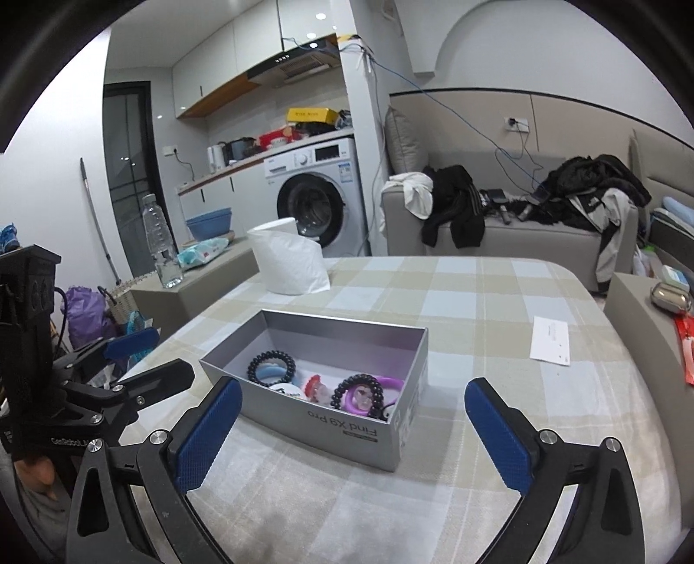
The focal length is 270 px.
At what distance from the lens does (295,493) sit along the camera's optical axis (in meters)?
0.153

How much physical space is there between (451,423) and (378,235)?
137.5 cm

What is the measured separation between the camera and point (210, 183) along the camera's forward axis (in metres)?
1.762

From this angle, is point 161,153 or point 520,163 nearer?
point 520,163

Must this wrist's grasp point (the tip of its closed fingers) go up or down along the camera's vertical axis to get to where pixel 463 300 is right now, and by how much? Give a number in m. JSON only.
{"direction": "up", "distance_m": 0.039}

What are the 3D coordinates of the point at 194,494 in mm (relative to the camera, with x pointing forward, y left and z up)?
(145, 131, -158)

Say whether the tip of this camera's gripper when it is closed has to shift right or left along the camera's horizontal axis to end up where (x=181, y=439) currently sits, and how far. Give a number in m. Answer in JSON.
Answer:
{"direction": "left", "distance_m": 0.053}

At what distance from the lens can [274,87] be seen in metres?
1.653

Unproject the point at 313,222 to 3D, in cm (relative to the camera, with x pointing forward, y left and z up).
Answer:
(158.2, 25.8, 48.4)

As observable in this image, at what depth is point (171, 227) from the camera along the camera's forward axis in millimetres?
1945

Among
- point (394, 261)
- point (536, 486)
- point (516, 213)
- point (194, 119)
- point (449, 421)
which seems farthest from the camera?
point (194, 119)

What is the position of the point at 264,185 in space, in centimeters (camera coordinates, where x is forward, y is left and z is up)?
(159.6, 60.6, 77.9)

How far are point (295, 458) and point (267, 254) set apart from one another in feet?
1.196

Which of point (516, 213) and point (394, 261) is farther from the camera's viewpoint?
point (516, 213)

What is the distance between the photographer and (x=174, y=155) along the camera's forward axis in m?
1.765

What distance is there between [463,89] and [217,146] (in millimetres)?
1832

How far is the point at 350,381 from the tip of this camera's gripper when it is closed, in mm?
99

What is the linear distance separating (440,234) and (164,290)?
1069mm

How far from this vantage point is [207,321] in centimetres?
42.2

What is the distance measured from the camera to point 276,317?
272 mm

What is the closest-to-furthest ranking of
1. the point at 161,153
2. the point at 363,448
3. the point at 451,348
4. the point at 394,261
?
1. the point at 363,448
2. the point at 451,348
3. the point at 394,261
4. the point at 161,153

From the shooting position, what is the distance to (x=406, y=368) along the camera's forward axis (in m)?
0.237

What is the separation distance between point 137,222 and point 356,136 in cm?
192.9

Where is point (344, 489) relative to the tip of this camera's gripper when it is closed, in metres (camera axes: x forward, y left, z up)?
(0.026, 0.009, -0.096)

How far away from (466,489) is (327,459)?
0.106 metres

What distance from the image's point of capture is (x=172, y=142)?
5.575 ft
